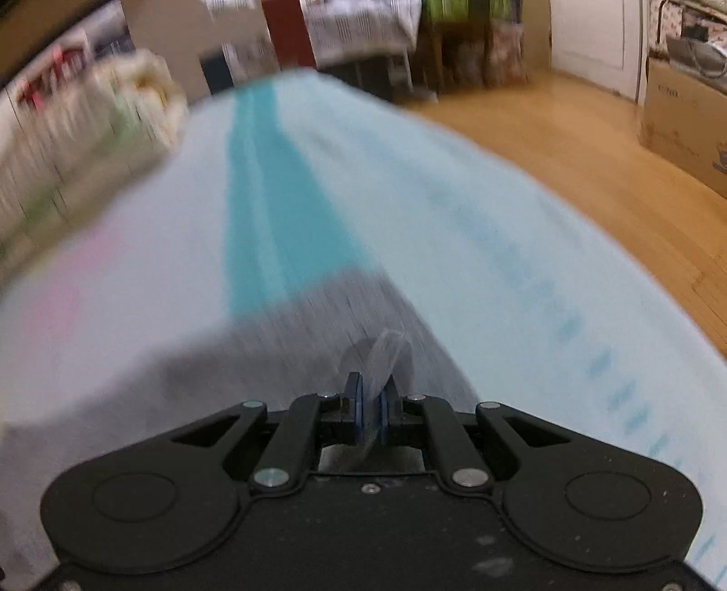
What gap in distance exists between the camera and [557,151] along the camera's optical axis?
1.002 m

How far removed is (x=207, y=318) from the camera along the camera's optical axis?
0.242 meters

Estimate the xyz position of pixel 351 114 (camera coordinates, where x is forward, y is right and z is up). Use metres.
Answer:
(0.485, -0.029, 0.306)

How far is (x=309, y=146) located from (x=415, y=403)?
411 millimetres

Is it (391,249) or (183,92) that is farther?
(183,92)

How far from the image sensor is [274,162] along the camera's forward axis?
0.409m

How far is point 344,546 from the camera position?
0.041 meters

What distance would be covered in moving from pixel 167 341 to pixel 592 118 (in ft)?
5.894

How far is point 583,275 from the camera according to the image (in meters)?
0.203

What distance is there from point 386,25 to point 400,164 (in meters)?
1.247

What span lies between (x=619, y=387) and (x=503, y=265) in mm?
114

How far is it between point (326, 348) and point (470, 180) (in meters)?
0.218

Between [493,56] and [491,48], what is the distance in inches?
1.98

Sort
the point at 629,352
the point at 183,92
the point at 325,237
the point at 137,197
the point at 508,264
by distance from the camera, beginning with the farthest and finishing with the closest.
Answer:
the point at 183,92, the point at 137,197, the point at 325,237, the point at 508,264, the point at 629,352

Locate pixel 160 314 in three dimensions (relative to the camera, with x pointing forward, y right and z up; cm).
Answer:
(25.8, -18.5, -1.0)

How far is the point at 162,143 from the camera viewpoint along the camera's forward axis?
1.797 feet

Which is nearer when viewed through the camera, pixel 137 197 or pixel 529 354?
pixel 529 354

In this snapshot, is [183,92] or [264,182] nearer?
[264,182]

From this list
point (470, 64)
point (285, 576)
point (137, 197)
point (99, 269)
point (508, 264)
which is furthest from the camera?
point (470, 64)

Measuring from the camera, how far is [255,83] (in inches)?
33.46

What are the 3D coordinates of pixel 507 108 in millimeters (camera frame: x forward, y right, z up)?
(1287, 639, 904)

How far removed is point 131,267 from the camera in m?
0.322

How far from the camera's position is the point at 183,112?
723mm
